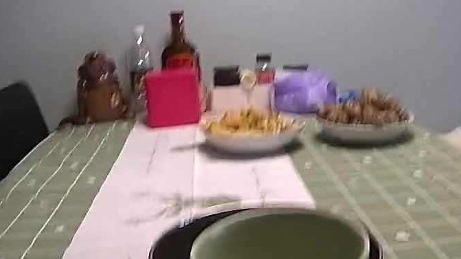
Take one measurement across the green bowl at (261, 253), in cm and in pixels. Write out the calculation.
True size ≈ 9.7 cm
Opposite edges: (189, 254), (368, 254)
Apparent size = 368 - 189 = 179 px
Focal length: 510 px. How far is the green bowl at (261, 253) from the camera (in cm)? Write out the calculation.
Depth = focal length * true size / apparent size = 510 * 9.7 / 179 = 27.6 cm
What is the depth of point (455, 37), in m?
1.333
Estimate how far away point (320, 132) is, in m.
0.988
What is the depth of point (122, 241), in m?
0.583
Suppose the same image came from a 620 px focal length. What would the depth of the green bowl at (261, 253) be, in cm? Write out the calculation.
Depth = focal length * true size / apparent size = 620 * 9.7 / 179 = 33.6 cm
